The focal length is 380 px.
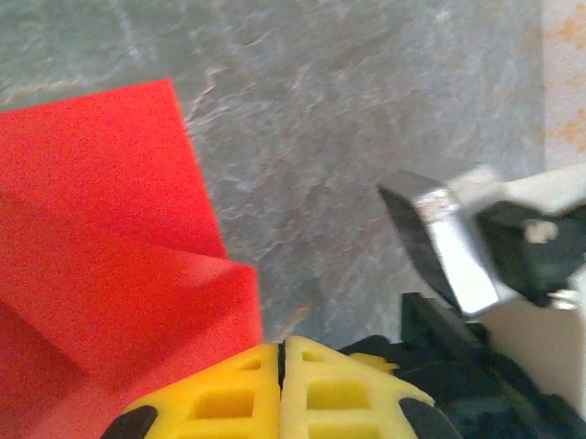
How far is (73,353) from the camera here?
3.40 inches

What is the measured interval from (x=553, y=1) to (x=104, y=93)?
663mm

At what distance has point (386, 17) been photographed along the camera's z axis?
0.666 feet

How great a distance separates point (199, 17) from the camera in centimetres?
11.8

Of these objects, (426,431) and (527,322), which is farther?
(527,322)

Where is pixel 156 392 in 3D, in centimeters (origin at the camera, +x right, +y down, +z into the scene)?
(-2.4, 3.1, 6.7)

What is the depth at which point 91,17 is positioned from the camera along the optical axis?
0.310 ft

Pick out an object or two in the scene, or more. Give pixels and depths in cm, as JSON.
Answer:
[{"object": "sheet", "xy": [107, 257], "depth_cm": 9.0}]

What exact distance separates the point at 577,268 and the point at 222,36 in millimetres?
123

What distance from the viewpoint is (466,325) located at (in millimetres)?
146

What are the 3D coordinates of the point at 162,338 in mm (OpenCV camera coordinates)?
(-35, 32, 99)

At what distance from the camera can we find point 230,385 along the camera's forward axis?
0.232 ft

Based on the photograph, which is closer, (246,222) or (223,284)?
(223,284)

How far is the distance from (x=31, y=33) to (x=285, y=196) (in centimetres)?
9.3

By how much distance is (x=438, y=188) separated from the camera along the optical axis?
4.00 inches

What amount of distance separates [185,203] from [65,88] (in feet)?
0.143

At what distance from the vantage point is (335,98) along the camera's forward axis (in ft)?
0.561
